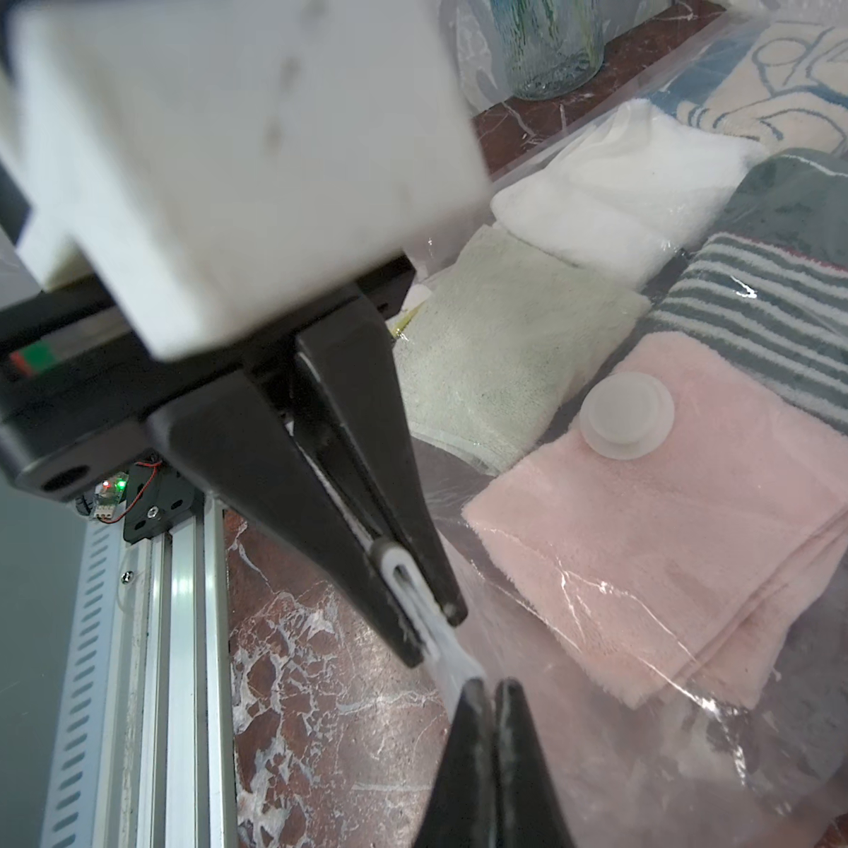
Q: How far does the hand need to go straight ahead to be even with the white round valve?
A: 19.1 cm
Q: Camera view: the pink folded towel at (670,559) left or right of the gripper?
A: Right
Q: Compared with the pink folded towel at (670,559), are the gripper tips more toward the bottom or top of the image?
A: Bottom
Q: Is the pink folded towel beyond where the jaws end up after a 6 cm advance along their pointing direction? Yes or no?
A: Yes
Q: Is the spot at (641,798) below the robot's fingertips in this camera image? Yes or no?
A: Yes
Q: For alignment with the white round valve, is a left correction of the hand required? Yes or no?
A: No
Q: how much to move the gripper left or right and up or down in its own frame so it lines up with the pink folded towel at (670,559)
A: Right: 8.7 cm and down: 7.2 cm
